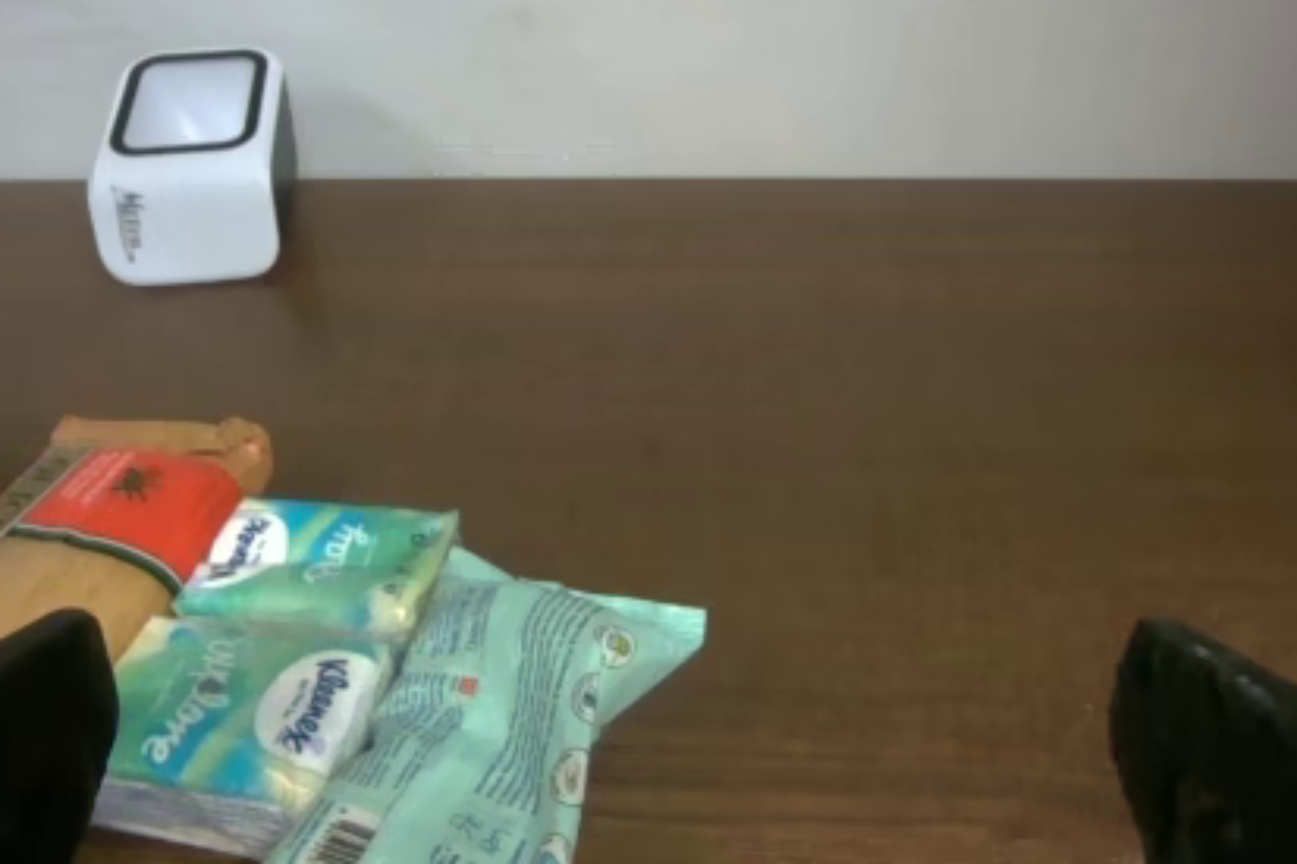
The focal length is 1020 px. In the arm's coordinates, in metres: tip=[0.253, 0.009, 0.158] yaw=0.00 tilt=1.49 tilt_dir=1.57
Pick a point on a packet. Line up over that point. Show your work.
Packet: at (535, 658)
Going straight down, the gripper lands: below the picture
Offset right in the picture ~ -0.025 m
Offset up in the picture ~ 0.122 m
Picture right, in the arm's axes = (cos(yaw), sin(yaw)) = (cos(0.00), sin(0.00)) = (1.000, 0.000)
Picture up, in the arm's axes = (-sin(yaw), cos(yaw)) = (0.000, 1.000)
Move = offset right * picture right + offset up * picture up = -0.025 * (1.000, 0.000) + 0.122 * (0.000, 1.000) = (-0.025, 0.122) m
Goal = tip + move = (0.253, 0.009) + (-0.025, 0.122) = (0.228, 0.131) m
Distance to move = sqrt((-0.025)**2 + 0.122**2) = 0.125 m
Lined up already (within 0.02 m)? 0.125 >= 0.02, so no
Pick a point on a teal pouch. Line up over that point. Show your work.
Teal pouch: at (318, 563)
Going straight down, the gripper lands: below the picture
Offset right in the picture ~ -0.094 m
Offset up in the picture ~ 0.165 m
Picture right, in the arm's axes = (cos(yaw), sin(yaw)) = (cos(0.00), sin(0.00)) = (1.000, 0.000)
Picture up, in the arm's axes = (-sin(yaw), cos(yaw)) = (0.000, 1.000)
Move = offset right * picture right + offset up * picture up = -0.094 * (1.000, 0.000) + 0.165 * (0.000, 1.000) = (-0.094, 0.165) m
Goal = tip + move = (0.253, 0.009) + (-0.094, 0.165) = (0.159, 0.174) m
Distance to move = sqrt((-0.094)**2 + 0.165**2) = 0.190 m
Lined up already (within 0.02 m)? 0.190 >= 0.02, so no
